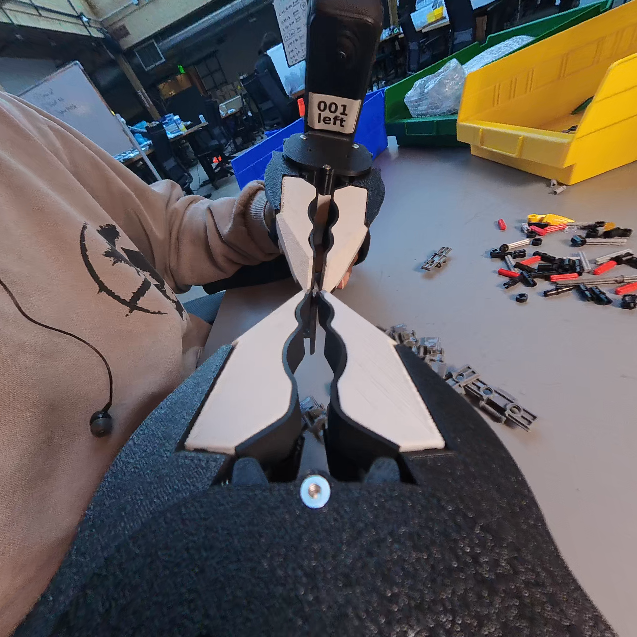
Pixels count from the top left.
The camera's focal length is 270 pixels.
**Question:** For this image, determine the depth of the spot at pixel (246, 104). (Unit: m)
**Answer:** 4.976m

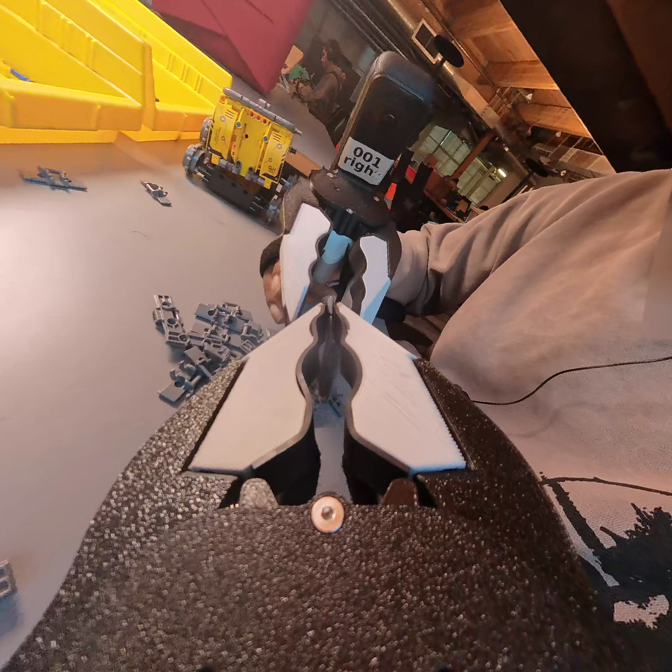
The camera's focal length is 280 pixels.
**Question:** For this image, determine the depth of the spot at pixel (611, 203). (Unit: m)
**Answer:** 0.264m

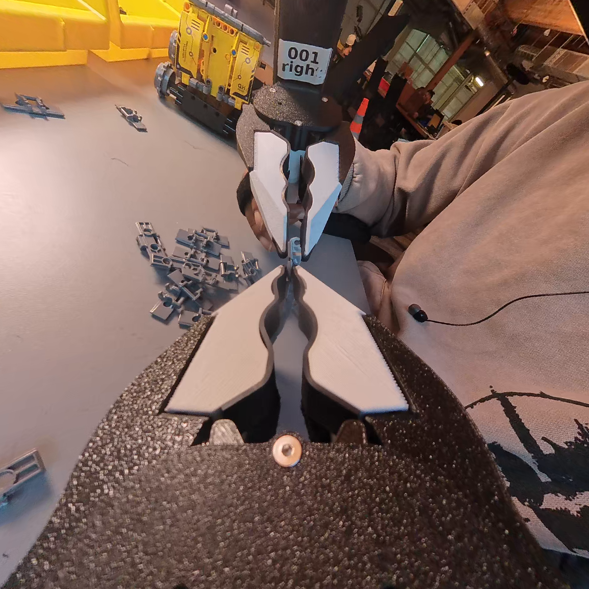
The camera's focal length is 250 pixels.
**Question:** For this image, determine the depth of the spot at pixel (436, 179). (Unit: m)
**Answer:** 0.350m

